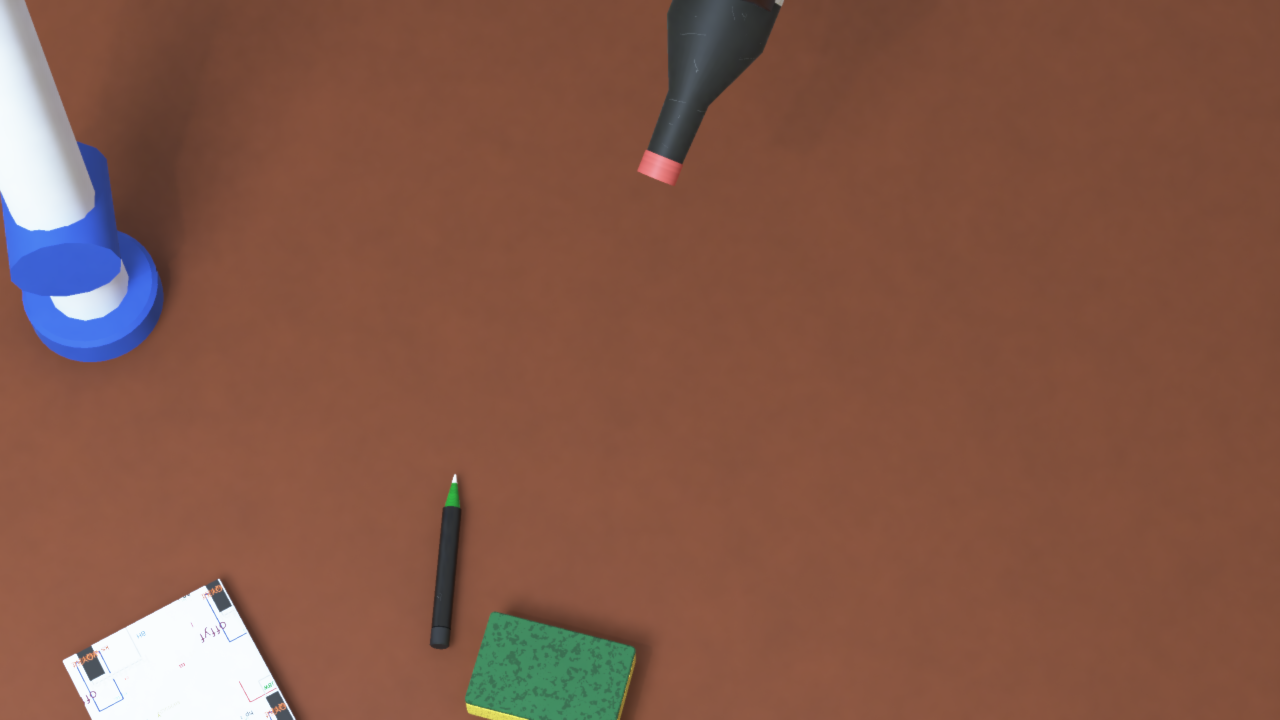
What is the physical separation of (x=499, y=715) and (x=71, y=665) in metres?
0.330

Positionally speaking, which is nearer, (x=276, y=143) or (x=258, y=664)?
(x=258, y=664)

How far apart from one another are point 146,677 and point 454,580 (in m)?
0.245

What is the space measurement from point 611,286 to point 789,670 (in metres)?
0.359

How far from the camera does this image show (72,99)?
6.740 feet

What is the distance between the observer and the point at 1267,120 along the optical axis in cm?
205.2

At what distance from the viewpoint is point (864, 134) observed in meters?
2.044

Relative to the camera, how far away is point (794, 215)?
2.010 metres

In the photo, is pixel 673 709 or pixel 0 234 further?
pixel 0 234

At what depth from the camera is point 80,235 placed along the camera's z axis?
1792mm

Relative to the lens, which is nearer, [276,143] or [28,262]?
[28,262]

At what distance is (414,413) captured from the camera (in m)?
1.931

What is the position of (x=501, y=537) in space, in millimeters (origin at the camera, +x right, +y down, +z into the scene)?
(-109, 140, 1887)

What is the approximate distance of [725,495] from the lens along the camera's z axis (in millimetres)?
1903

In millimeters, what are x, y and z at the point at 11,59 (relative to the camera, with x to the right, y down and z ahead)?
(-418, -200, 1591)

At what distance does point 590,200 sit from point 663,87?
12.7 centimetres

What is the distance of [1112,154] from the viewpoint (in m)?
2.037
